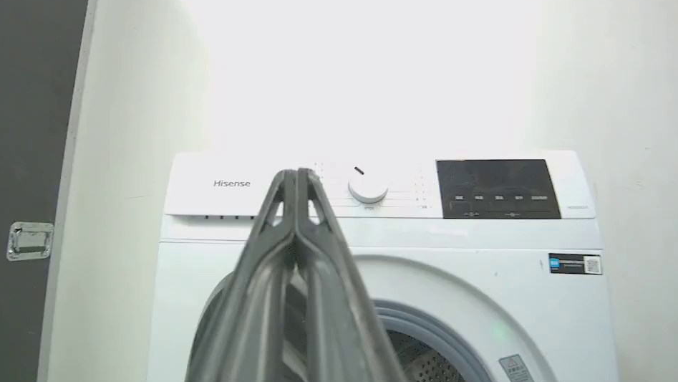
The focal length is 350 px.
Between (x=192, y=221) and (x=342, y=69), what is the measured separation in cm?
64.3

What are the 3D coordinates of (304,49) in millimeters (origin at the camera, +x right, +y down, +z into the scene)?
(-100, -410, 983)

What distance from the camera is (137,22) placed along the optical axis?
903 millimetres

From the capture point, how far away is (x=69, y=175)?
1.02 meters

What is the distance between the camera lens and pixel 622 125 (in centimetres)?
87.7

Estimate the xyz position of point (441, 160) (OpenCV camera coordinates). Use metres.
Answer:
(0.139, -0.042, 0.496)

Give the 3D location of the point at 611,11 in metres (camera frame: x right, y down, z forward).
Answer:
(0.726, -0.475, 0.929)

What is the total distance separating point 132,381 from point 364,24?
1.24 meters

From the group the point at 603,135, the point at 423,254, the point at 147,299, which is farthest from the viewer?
the point at 147,299

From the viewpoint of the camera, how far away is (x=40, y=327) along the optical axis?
3.160 ft

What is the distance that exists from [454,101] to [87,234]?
45.27 inches

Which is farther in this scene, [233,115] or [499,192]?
[233,115]

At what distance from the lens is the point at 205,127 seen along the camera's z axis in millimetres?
924

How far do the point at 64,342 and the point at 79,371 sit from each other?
10.0 cm

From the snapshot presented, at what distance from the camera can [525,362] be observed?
0.48m

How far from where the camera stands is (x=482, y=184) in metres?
0.49

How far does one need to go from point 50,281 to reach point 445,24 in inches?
55.06

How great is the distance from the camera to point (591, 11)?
939mm

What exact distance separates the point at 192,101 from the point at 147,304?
612mm

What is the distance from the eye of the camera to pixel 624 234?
0.97m

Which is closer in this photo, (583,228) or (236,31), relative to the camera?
(583,228)

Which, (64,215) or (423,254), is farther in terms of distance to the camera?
(64,215)

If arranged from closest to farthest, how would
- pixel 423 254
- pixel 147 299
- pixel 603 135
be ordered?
pixel 423 254, pixel 603 135, pixel 147 299
